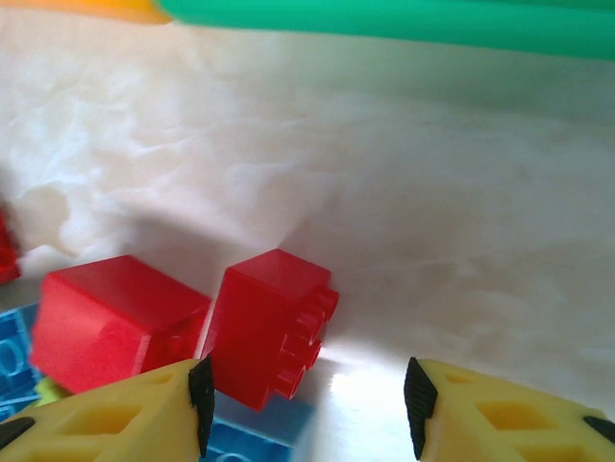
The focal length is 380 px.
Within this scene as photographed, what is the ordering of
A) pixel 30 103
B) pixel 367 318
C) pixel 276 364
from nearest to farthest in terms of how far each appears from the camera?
1. pixel 276 364
2. pixel 367 318
3. pixel 30 103

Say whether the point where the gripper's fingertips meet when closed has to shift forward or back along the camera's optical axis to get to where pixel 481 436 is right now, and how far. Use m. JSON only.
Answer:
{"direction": "back", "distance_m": 0.036}

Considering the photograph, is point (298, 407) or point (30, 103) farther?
point (30, 103)

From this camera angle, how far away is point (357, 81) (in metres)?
0.106

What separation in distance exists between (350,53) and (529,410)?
9.5cm

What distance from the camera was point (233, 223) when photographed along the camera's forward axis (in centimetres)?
12.3

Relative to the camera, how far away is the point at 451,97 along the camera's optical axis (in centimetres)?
9.9

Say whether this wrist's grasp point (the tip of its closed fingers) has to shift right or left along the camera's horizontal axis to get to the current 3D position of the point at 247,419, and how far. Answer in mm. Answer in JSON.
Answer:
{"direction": "left", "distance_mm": 18}

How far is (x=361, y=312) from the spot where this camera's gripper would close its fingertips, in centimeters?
2.8

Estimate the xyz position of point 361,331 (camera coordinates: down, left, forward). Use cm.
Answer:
(2.9, -1.6, 11.4)

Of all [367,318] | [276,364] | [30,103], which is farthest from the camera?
[30,103]

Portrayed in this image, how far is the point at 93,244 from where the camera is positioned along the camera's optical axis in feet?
0.467

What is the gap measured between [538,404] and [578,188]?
0.055m

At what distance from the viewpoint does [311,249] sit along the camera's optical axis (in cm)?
11.6

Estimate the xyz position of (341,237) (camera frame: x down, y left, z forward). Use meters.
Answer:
(0.001, -0.010, 0.112)

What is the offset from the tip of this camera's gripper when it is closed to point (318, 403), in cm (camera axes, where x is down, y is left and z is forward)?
(1.9, -0.3, 2.7)

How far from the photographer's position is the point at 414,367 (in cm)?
8.7

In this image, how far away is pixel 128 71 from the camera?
0.129 meters

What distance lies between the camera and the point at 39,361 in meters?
0.113

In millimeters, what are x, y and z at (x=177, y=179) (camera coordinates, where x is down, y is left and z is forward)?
(-19, 44, 128)

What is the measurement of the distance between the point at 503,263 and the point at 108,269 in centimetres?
11.9

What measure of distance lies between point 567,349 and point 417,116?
72mm

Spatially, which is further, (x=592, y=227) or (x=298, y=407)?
(x=298, y=407)

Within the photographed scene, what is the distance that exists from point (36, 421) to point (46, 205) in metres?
0.111

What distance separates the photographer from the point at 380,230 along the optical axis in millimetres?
108

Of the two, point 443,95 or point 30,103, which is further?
point 30,103

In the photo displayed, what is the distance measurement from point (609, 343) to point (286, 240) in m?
0.089
